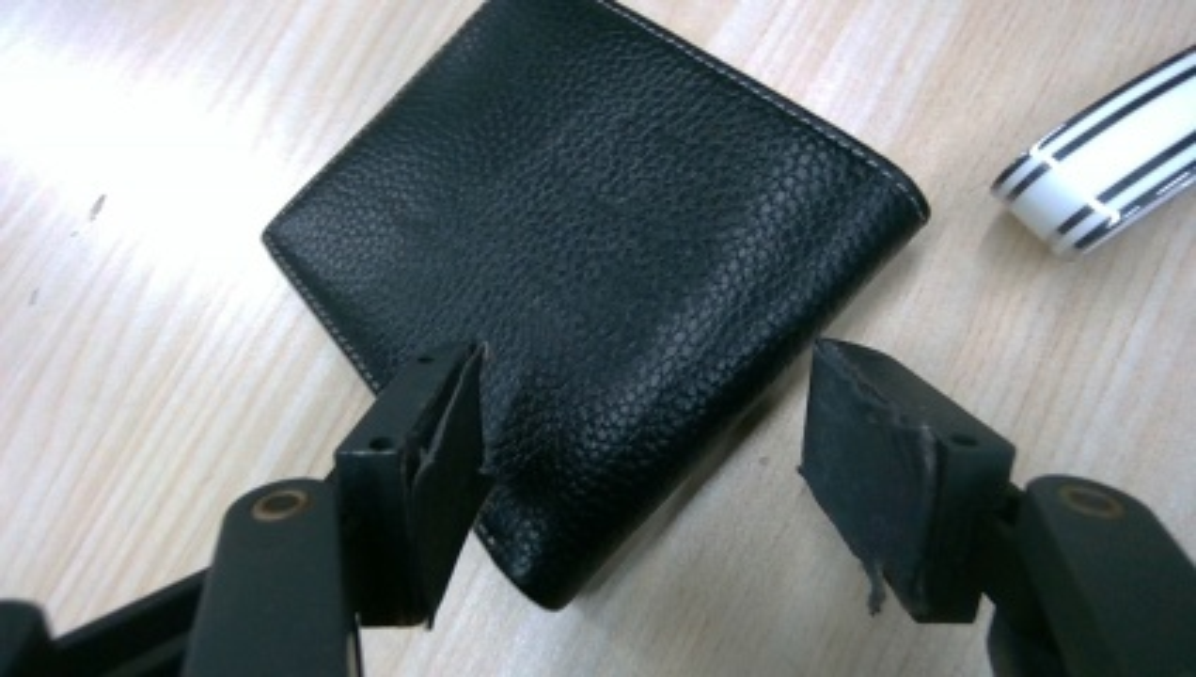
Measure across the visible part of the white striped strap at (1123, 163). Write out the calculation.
Real span ≈ 1.9 cm
Edge pixels: (1087, 108), (1152, 207)
Span in pixels = sqrt((1152 - 1087)^2 + (207 - 108)^2) = 118 px
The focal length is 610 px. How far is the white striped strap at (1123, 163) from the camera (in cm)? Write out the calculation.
Depth = focal length * real span / span in pixels = 610 * 1.9 / 118 = 9.8 cm
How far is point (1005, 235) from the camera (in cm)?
11.1
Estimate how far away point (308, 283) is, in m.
0.14
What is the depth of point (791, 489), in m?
0.11
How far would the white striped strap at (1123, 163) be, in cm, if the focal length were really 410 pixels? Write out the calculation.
Depth = focal length * real span / span in pixels = 410 * 1.9 / 118 = 6.6 cm
